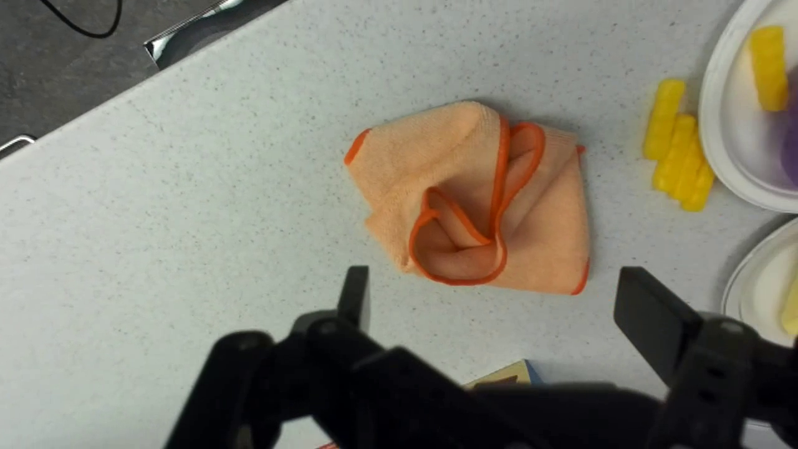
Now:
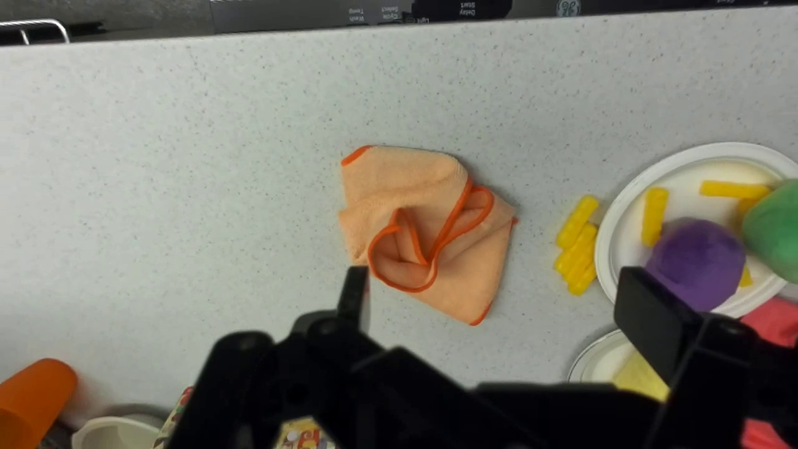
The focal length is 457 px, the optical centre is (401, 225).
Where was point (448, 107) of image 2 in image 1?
[443, 43]
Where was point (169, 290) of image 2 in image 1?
hidden
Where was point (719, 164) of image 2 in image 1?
out of view
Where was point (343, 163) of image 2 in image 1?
[346, 162]
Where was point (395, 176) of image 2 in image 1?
[413, 152]
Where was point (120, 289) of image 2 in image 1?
[183, 384]
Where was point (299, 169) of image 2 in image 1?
[304, 189]
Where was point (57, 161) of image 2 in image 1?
[64, 277]
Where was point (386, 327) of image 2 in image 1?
[473, 328]
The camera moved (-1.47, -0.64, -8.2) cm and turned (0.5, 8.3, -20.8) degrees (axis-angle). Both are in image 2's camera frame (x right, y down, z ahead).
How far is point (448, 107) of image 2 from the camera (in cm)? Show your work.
Same point in image 1: (443, 43)
Lens distortion: small
Without the rotation = (443, 43) rotated by (-0.5, -8.3, 20.8) degrees = (438, 64)
Shift in y = 64 - 107 = -43 px
Pixels from centre = 64 - 225 = -161 px
Depth = (focal length × move down - pixels from centre × move ahead) / shift = (457 × (-0.64) - (-161) × (-8.2)) / (-43) = (-292.48 - 1320.2) / (-43) = -1612.68 / (-43) = 37.5 cm
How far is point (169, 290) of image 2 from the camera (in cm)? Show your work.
Same point in image 1: hidden, so can't triangulate
Depth by eye ≈ 48.3 cm
